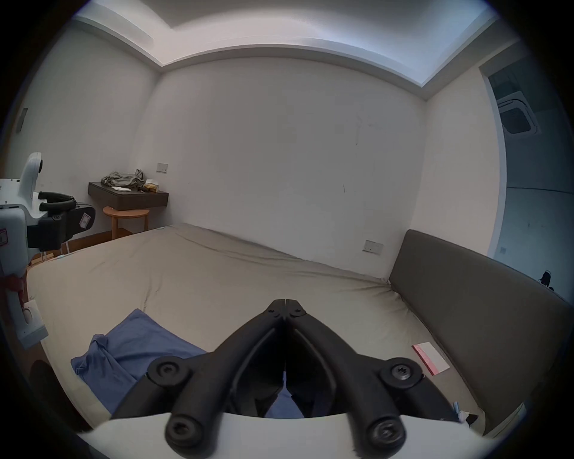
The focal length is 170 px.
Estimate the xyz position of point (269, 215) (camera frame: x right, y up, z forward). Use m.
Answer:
(-0.147, 0.121, 1.382)

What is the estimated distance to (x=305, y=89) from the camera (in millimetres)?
1157

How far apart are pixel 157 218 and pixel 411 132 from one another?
8.934 ft

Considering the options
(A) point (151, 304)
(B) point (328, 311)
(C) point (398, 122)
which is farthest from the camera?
(C) point (398, 122)

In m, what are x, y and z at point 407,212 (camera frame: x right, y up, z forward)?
(1.051, 0.149, 1.234)

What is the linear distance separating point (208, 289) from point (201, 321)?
0.21 meters

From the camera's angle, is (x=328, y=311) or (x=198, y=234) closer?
(x=328, y=311)

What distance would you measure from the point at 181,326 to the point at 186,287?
23.7 centimetres

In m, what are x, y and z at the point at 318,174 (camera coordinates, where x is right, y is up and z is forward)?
(0.248, 0.441, 1.282)

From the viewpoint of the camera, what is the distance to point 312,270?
121.4 cm

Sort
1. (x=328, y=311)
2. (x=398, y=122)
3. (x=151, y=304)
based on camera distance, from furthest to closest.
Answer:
(x=398, y=122), (x=328, y=311), (x=151, y=304)

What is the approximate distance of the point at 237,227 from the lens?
4.699 ft

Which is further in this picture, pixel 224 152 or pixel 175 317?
pixel 224 152

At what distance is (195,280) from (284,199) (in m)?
0.90

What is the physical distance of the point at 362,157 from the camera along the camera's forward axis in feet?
3.99

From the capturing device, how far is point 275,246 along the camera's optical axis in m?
1.42

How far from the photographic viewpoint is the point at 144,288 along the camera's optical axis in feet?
1.70

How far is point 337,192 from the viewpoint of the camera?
1.29 meters

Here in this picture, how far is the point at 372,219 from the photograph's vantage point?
1286 millimetres

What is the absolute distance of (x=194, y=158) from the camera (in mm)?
1372

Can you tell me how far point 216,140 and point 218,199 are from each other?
0.56m

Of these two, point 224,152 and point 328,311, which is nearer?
point 328,311

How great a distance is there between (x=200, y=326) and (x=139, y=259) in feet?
1.86
